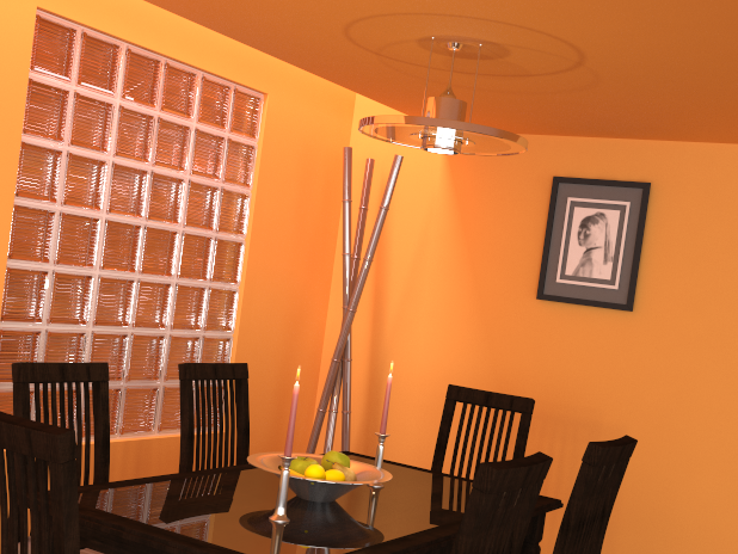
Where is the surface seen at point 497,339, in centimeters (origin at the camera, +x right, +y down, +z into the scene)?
(49, 24, 399)

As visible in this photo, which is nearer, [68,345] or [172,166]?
[68,345]

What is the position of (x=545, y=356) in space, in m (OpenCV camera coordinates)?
(0.65, 0.29, 3.89)

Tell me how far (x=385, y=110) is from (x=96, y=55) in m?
1.44

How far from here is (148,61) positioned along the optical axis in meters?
3.37

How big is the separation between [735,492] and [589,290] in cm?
85

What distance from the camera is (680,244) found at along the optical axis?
145 inches

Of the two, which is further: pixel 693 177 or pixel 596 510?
pixel 693 177

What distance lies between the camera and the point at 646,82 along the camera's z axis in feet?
9.43

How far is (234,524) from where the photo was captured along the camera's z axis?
2.06 meters

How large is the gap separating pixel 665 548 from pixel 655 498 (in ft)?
0.57

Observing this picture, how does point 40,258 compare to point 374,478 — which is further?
point 40,258

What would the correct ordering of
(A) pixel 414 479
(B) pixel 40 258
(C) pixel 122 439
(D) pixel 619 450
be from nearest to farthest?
1. (D) pixel 619 450
2. (A) pixel 414 479
3. (B) pixel 40 258
4. (C) pixel 122 439

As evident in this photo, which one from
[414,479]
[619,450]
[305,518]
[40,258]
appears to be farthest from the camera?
[40,258]

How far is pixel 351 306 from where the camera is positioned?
3.95 m

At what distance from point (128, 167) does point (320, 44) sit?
2.58 feet

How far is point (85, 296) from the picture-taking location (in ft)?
10.6

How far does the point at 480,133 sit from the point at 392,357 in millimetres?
1824

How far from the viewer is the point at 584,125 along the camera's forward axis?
12.0 feet

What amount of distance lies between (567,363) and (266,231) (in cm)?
121

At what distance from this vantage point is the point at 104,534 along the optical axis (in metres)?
2.02

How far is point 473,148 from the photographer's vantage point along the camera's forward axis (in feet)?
9.22

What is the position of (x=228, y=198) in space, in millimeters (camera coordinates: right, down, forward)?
(-498, -276, 3777)
